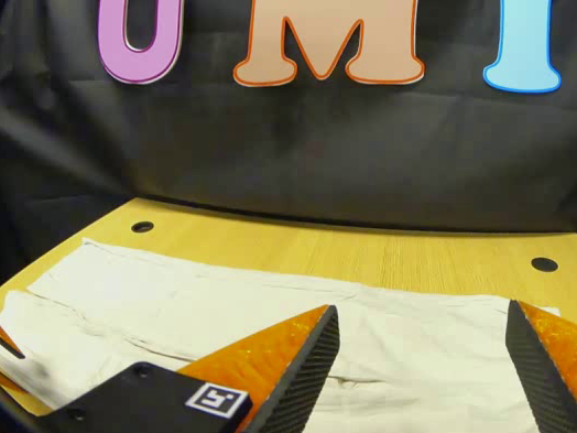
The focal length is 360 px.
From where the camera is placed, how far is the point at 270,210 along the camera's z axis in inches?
32.87

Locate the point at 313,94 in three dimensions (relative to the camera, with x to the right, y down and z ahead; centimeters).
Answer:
(3.9, -27.0, 66.4)

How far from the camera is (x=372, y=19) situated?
1.830 feet

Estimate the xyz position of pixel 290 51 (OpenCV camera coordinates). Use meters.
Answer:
(-0.017, -0.356, 0.627)

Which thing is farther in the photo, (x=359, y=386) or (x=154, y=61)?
(x=154, y=61)

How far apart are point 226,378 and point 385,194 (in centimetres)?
66.4

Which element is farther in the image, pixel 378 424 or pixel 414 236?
pixel 414 236

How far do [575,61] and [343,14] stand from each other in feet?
1.612

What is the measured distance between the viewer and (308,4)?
0.570 meters

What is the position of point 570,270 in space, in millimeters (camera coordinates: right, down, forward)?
(504, 141, 502)

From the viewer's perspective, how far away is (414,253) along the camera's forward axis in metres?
0.656

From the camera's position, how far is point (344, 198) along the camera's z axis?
756 millimetres

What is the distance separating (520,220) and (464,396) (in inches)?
19.80

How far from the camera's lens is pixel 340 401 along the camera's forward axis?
0.354m

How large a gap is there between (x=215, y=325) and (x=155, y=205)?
572 mm

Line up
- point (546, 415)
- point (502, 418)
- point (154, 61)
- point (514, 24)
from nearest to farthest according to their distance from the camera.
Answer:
point (546, 415), point (502, 418), point (514, 24), point (154, 61)

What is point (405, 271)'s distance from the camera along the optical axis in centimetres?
60.9

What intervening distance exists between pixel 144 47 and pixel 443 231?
811mm

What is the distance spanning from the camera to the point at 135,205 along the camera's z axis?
0.961 meters

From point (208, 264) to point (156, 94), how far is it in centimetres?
42.8

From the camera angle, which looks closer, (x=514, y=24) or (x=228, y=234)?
(x=514, y=24)

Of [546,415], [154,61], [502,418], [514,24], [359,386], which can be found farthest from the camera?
[154,61]

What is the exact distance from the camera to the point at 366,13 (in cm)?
55.5
